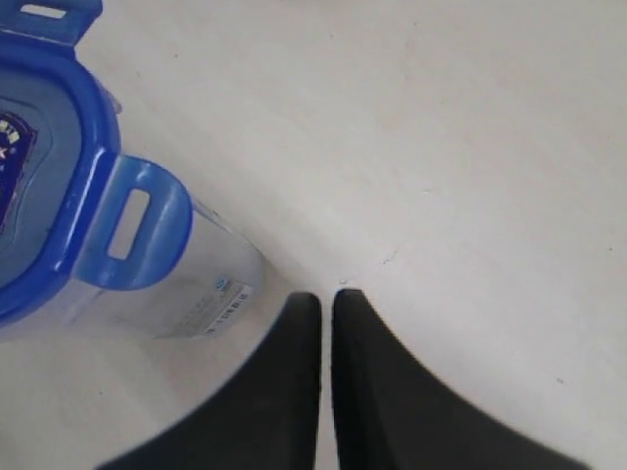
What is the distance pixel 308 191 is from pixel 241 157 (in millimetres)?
48

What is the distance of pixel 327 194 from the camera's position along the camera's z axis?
1.063 ft

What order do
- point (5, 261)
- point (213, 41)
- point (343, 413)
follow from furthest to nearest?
point (213, 41) → point (5, 261) → point (343, 413)

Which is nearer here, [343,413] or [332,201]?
[343,413]

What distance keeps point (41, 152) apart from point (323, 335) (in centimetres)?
9.6

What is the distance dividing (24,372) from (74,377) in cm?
3.3

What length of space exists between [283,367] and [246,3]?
0.331 meters

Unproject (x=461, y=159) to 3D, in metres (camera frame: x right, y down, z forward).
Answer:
(0.082, -0.042, 0.313)

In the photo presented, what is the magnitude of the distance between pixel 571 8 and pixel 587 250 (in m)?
0.141

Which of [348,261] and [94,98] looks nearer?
[94,98]

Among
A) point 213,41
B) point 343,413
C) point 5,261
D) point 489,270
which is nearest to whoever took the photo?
point 343,413

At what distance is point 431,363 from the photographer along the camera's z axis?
0.293m

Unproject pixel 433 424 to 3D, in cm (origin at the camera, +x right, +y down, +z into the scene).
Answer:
(1.4, 2.2, 6.8)

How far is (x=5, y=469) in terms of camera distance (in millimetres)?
325

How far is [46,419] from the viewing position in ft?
1.073

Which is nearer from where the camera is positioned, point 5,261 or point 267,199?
point 5,261

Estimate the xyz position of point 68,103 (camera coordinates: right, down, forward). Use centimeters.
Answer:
(-6.8, -3.7, 15.5)

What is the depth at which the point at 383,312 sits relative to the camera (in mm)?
303

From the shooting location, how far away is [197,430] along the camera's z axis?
6.7cm

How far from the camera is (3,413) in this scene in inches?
13.10

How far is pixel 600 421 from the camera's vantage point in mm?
273

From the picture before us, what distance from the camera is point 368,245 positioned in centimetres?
31.2

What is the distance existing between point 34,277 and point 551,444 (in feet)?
0.789
